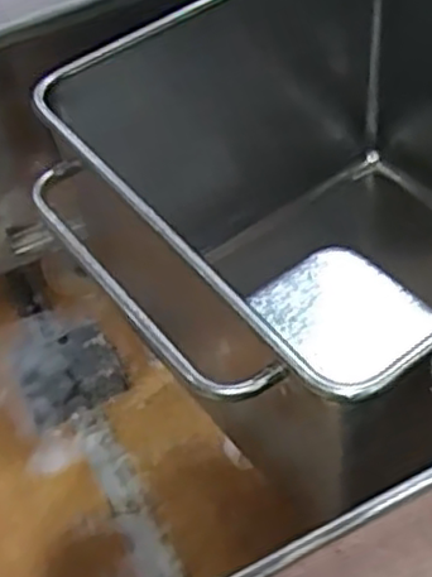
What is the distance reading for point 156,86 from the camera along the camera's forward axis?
1.172 meters

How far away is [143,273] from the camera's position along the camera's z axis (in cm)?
120.6

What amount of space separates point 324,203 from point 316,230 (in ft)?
0.161

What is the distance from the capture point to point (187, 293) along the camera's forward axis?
1.220m

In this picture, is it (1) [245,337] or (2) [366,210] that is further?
(2) [366,210]

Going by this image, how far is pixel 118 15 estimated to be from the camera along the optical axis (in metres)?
1.172

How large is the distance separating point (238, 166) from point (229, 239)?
0.125 m

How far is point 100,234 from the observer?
1.173m

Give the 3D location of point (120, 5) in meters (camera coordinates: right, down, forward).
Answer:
(-0.129, -0.392, 1.191)

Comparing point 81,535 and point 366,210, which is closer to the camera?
point 81,535

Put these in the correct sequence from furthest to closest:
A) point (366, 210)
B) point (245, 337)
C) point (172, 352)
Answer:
point (366, 210), point (245, 337), point (172, 352)

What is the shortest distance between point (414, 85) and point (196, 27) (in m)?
0.406

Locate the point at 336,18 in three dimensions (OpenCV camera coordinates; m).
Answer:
(0.190, -0.422, 1.302)

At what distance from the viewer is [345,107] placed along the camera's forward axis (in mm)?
1426

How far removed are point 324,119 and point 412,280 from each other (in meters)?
0.329

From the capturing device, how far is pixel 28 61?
1.233m

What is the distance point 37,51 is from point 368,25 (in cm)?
51.4

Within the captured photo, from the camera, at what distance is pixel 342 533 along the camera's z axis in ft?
2.285

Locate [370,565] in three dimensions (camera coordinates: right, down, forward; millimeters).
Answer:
(152, 274, 789)

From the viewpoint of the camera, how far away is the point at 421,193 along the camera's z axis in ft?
4.763

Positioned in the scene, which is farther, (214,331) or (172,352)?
(214,331)

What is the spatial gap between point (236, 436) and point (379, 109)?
24.21 inches

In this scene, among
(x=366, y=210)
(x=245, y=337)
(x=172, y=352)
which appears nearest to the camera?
(x=172, y=352)
